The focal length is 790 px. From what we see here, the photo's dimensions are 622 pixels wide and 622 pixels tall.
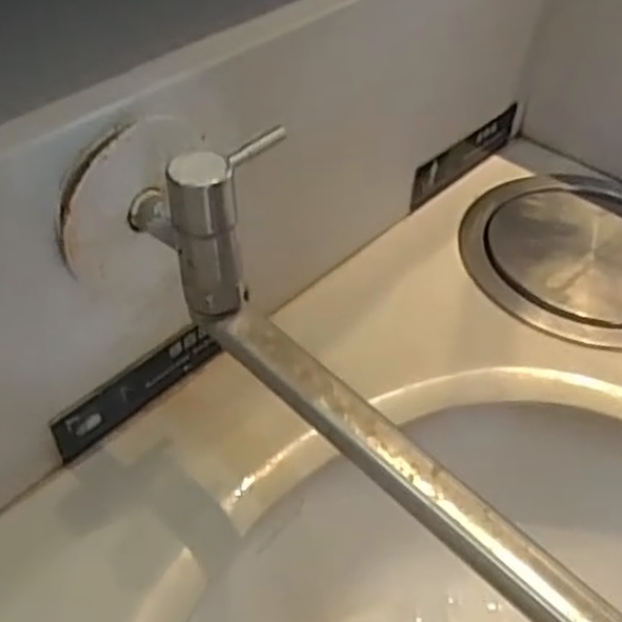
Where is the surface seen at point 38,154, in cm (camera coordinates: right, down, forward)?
(-11.5, -6.6, 34.1)

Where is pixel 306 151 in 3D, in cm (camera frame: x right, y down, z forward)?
(-0.2, -10.3, 51.1)

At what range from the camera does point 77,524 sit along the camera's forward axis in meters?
0.43

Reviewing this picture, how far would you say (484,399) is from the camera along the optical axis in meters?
0.51

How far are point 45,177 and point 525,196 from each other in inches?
16.37

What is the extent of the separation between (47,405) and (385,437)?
19.3cm

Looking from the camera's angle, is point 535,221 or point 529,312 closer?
point 529,312

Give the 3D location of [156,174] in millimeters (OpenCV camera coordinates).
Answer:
(-74, -65, 385)

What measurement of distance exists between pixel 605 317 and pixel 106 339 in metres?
0.34

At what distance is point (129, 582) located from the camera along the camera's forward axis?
0.42 m

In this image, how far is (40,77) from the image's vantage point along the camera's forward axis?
22.53 inches

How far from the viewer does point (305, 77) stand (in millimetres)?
459

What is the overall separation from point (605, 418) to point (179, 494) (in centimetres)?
26.9

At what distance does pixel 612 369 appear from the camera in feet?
1.71

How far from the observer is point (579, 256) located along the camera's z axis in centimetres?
59.1

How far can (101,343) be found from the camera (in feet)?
1.42

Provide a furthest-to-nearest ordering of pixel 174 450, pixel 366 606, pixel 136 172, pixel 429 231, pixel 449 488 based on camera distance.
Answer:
pixel 429 231
pixel 366 606
pixel 174 450
pixel 136 172
pixel 449 488

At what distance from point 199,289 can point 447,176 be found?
329 mm

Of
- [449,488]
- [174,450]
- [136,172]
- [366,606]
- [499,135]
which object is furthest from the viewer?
[499,135]

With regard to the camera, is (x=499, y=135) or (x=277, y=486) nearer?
(x=277, y=486)

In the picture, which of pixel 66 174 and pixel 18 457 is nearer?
pixel 66 174

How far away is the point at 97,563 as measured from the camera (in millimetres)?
422

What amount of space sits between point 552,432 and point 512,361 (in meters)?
0.05
